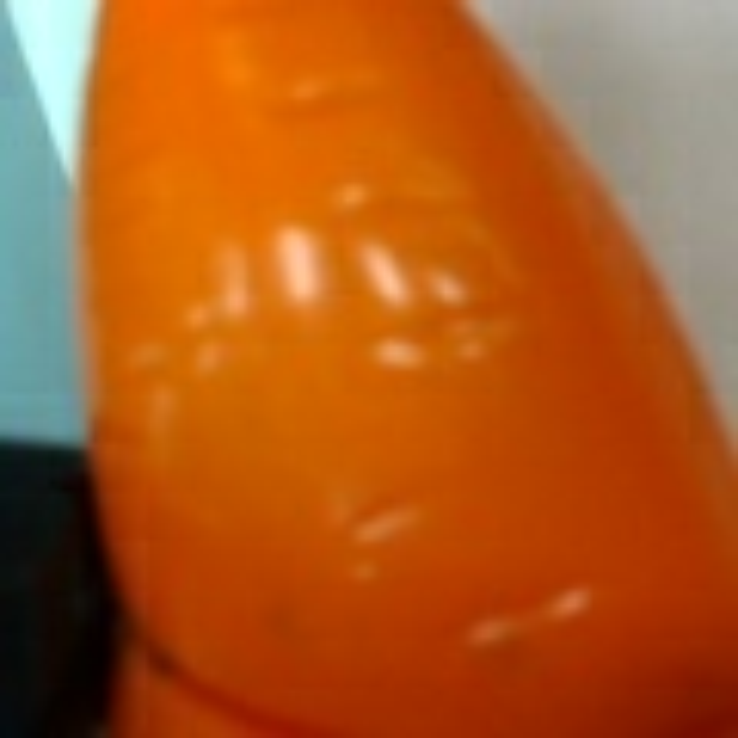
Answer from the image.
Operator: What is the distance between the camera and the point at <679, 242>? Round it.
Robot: About 14 centimeters.
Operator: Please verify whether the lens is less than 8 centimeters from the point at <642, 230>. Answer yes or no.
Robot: No
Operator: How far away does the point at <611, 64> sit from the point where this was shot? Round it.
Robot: Somewhere near 14 centimeters.
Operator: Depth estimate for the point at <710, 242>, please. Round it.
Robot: It's roughly 14 centimeters from the lens.
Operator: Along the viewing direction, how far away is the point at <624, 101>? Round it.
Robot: About 14 centimeters.
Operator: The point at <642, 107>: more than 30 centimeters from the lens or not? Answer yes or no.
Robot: No
